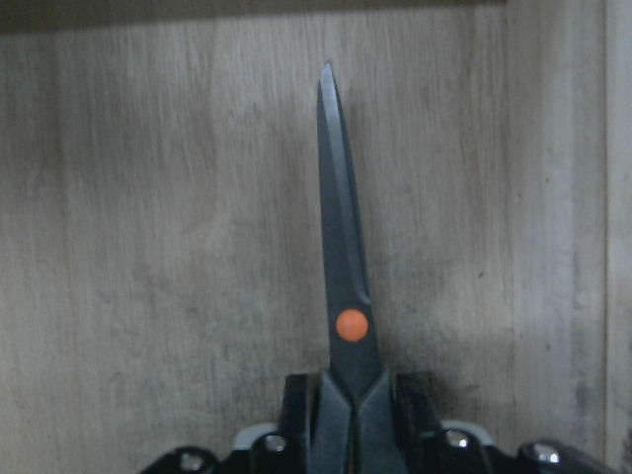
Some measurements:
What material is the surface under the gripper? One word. Wood
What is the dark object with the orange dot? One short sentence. It is a pair of scissors.
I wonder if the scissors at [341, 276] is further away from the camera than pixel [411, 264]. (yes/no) No
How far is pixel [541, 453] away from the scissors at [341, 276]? About 6.8 cm.
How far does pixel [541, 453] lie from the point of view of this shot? That's 10.4 cm.
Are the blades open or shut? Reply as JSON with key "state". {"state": "shut"}
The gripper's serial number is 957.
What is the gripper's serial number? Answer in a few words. Serial number 957
